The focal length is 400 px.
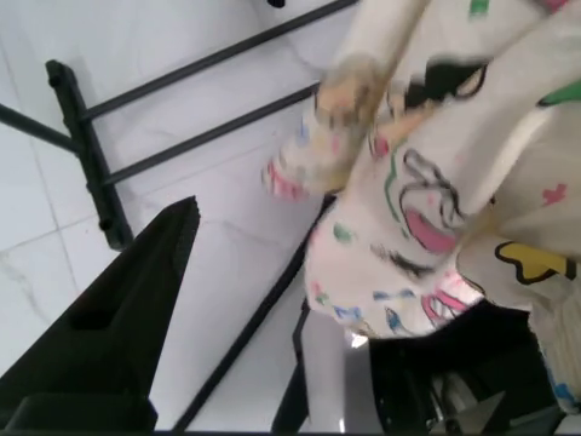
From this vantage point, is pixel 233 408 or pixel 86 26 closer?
pixel 233 408

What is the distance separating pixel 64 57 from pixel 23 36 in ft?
0.349

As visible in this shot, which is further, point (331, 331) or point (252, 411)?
point (252, 411)

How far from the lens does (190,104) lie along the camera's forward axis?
785 mm

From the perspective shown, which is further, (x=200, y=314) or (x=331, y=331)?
(x=200, y=314)

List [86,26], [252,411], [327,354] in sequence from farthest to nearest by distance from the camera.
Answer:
1. [86,26]
2. [252,411]
3. [327,354]

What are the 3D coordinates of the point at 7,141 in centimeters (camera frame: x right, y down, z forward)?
(-56.8, -15.5, 81.9)

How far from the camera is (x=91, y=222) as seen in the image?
2.542ft

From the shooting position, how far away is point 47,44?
839 millimetres

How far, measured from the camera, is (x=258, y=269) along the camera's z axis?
0.730m

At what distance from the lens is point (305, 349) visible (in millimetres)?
484

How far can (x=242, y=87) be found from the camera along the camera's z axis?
77.8 cm

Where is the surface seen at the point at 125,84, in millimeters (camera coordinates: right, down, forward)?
(-331, -269, 807)

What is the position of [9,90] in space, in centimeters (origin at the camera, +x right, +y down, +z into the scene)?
(-57.7, -26.3, 83.5)

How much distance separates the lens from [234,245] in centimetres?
74.0

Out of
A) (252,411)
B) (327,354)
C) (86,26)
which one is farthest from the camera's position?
(86,26)

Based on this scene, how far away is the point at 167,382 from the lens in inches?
28.74

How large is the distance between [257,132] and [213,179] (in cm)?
12.4

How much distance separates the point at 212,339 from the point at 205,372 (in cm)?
6.2

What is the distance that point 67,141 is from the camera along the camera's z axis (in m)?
0.711

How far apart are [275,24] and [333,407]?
701 millimetres

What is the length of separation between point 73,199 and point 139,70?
0.287 meters

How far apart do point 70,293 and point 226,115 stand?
1.478 ft
